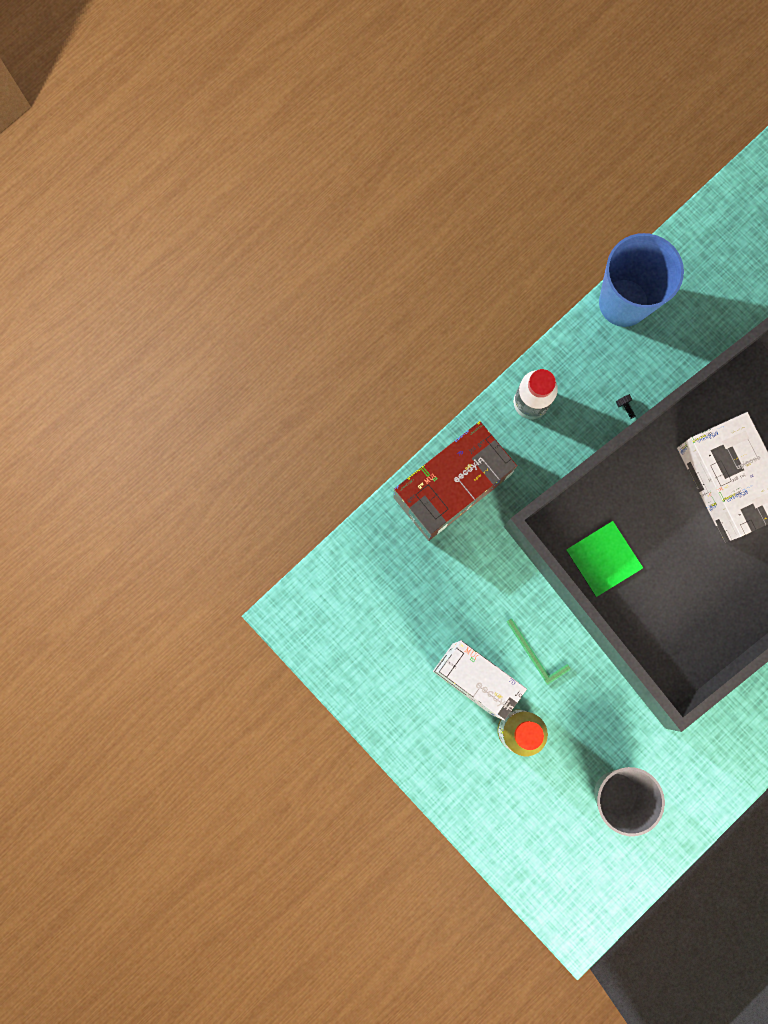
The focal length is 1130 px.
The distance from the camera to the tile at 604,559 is one hundred thirty-three centimetres.
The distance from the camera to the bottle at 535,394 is one hundred twenty-seven centimetres.
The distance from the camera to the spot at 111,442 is two hundred twenty-four centimetres.
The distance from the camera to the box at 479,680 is one hundred seventeen centimetres.
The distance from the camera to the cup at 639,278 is one hundred thirty-seven centimetres.
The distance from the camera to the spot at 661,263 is one hundred thirty-one centimetres.
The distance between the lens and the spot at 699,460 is one hundred thirty centimetres.
